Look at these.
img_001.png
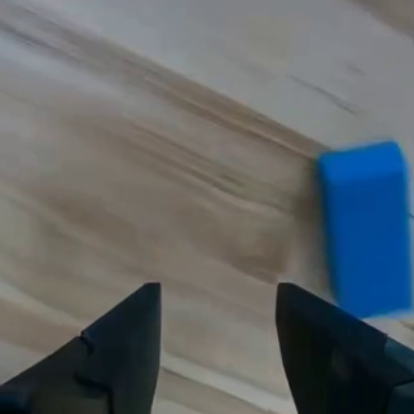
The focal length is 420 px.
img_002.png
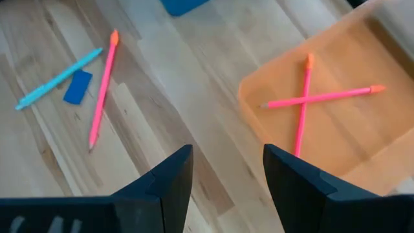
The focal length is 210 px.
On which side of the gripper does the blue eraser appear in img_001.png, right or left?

right

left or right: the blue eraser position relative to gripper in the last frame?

left

